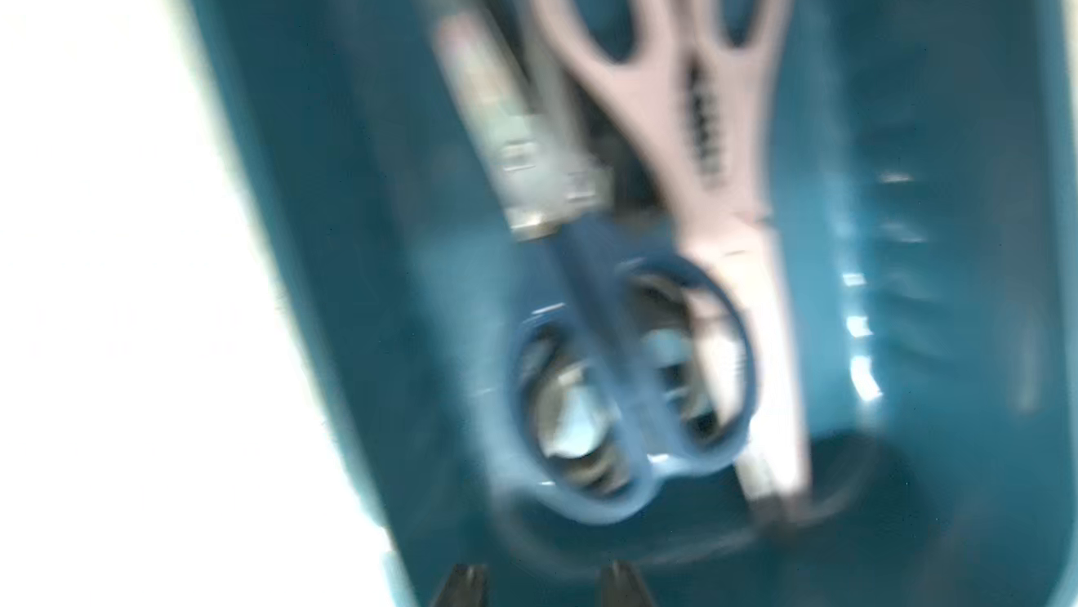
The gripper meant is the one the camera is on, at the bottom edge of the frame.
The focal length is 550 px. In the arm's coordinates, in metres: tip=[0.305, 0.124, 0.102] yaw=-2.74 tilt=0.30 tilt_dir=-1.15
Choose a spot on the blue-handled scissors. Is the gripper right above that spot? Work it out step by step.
Blue-handled scissors: pixel (625, 391)
Spot straight below the gripper: (531, 426)
Error right in the picture ~ 0.026 m
Error up in the picture ~ 0.013 m
Picture right, in the arm's axes = (cos(yaw), sin(yaw)) = (cos(-2.74), sin(-2.74)) = (-0.920, -0.391)
Picture up, in the arm's axes = (-sin(yaw), cos(yaw)) = (0.391, -0.920)
Move = error right * picture right + error up * picture up = 0.026 * (-0.920, -0.391) + 0.013 * (0.391, -0.920) = (-0.019, -0.022) m
Target = tip + move = (0.305, 0.124) + (-0.019, -0.022) = (0.286, 0.102) m
Length of the move = sqrt((-0.019)**2 + (-0.022)**2) = 0.029 m
Lined up (within 0.02 m)? 0.029 >= 0.02, so no
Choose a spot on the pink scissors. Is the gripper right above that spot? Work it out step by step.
Pink scissors: pixel (683, 146)
Spot straight below the gripper: (531, 426)
Error right in the picture ~ 0.042 m
Error up in the picture ~ 0.076 m
Picture right, in the arm's axes = (cos(yaw), sin(yaw)) = (cos(-2.74), sin(-2.74)) = (-0.920, -0.391)
Picture up, in the arm's axes = (-sin(yaw), cos(yaw)) = (0.391, -0.920)
Move = error right * picture right + error up * picture up = 0.042 * (-0.920, -0.391) + 0.076 * (0.391, -0.920) = (-0.009, -0.086) m
Target = tip + move = (0.305, 0.124) + (-0.009, -0.086) = (0.296, 0.038) m
Length of the move = sqrt((-0.009)**2 + (-0.086)**2) = 0.086 m
Lined up (within 0.02 m)? 0.086 >= 0.02, so no
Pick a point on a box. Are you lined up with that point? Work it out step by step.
Box: pixel (997, 399)
Spot straight below the gripper: (531, 426)
Error right in the picture ~ 0.120 m
Error up in the picture ~ 0.015 m
Picture right, in the arm's axes = (cos(yaw), sin(yaw)) = (cos(-2.74), sin(-2.74)) = (-0.920, -0.391)
Picture up, in the arm's axes = (-sin(yaw), cos(yaw)) = (0.391, -0.920)
Move = error right * picture right + error up * picture up = 0.120 * (-0.920, -0.391) + 0.015 * (0.391, -0.920) = (-0.105, -0.061) m
Target = tip + move = (0.305, 0.124) + (-0.105, -0.061) = (0.200, 0.063) m
Length of the move = sqrt((-0.105)**2 + (-0.061)**2) = 0.121 m
Lined up (within 0.02 m)? 0.121 >= 0.02, so no
